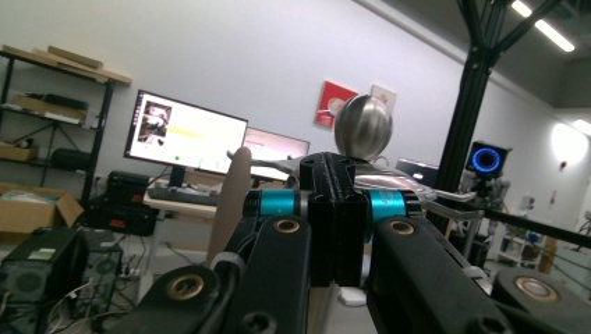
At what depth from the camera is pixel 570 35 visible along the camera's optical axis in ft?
14.972

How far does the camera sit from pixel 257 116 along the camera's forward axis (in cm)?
309.2

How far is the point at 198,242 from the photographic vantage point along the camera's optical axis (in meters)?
2.030

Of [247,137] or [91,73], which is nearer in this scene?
[247,137]

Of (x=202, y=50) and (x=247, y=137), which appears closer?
(x=247, y=137)

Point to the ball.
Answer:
(363, 127)

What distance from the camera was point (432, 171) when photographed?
139.90 inches

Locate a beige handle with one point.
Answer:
[233,195]

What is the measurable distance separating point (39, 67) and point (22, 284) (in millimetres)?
1949

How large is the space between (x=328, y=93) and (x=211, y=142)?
6.424ft

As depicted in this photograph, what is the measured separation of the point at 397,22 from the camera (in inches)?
139.49

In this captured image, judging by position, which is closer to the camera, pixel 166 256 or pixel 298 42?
pixel 166 256

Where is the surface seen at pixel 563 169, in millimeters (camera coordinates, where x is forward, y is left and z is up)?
(5393, -4815, -44)

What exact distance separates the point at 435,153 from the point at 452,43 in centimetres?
143.9

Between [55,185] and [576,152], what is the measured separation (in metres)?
7.727

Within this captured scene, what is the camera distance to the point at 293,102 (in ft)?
10.557

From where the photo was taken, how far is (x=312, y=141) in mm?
3365

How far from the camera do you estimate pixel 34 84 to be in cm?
237.4

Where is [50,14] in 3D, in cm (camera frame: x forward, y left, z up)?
(236.1, 192.3, 119.6)
